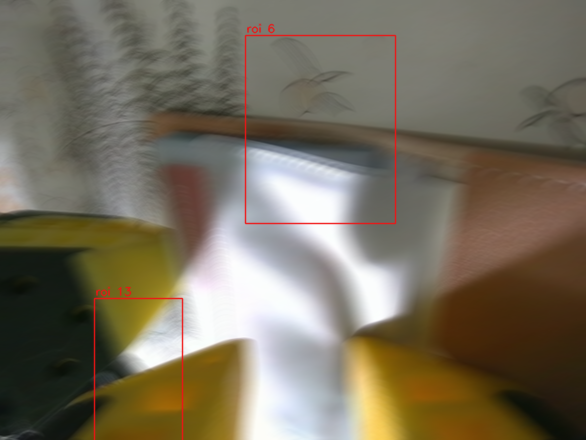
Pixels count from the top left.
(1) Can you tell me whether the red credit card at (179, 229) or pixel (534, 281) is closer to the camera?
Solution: pixel (534, 281)
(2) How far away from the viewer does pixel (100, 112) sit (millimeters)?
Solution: 151 millimetres
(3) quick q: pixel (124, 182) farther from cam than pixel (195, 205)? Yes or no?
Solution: yes
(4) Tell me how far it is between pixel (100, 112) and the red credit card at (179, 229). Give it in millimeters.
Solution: 80 millimetres
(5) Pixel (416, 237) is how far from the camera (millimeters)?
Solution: 73 millimetres
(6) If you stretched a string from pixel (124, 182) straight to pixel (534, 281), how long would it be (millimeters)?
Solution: 159 millimetres
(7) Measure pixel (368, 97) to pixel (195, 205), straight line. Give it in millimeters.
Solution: 55 millimetres
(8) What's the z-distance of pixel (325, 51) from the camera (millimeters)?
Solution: 76 millimetres
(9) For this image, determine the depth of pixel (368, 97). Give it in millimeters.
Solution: 74 millimetres
